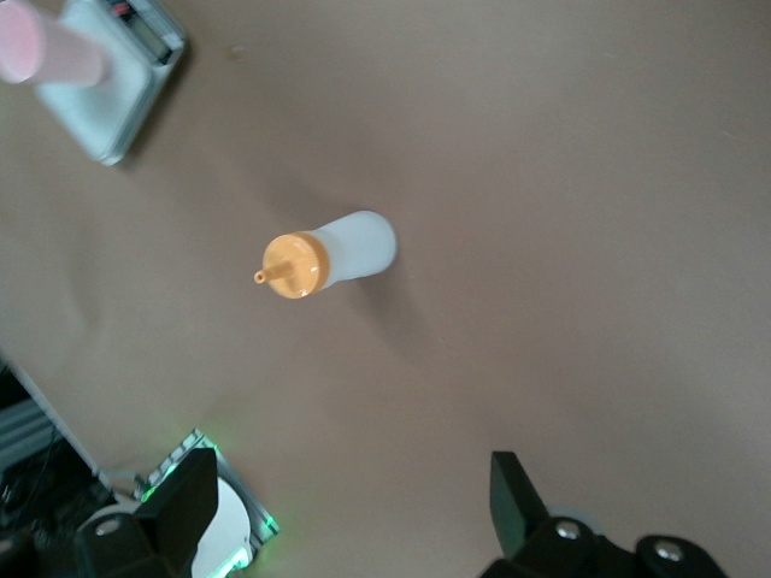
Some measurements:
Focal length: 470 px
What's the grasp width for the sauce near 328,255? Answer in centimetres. Looks like 5.2 cm.
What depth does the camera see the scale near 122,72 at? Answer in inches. It's 21.6 in away.
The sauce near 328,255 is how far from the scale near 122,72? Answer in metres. About 0.384 m.
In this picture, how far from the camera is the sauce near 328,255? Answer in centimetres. Roughly 39.1 cm from the viewpoint.
